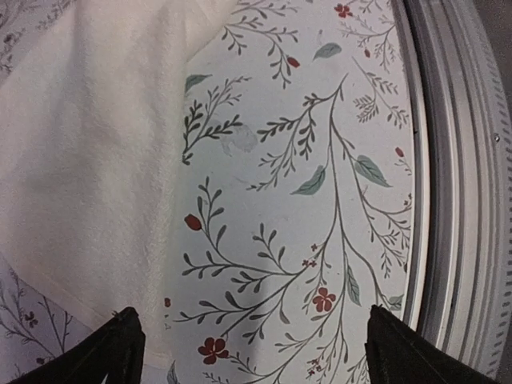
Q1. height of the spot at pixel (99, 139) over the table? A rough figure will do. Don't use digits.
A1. zero centimetres

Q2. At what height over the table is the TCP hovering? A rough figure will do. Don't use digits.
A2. six centimetres

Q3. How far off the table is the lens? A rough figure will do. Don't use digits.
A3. sixteen centimetres

